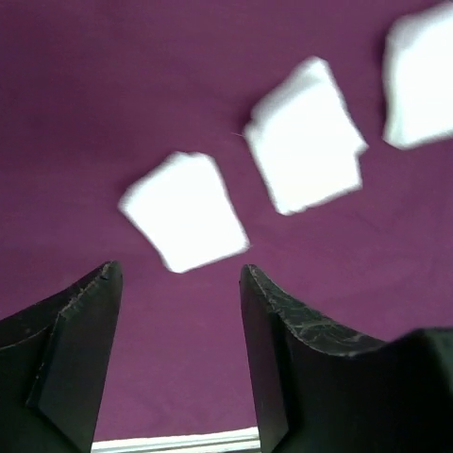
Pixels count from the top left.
<question>the cloth seen at (431, 75) less than 10 in from the end effector fingertips
Yes or no?</question>
<answer>Yes</answer>
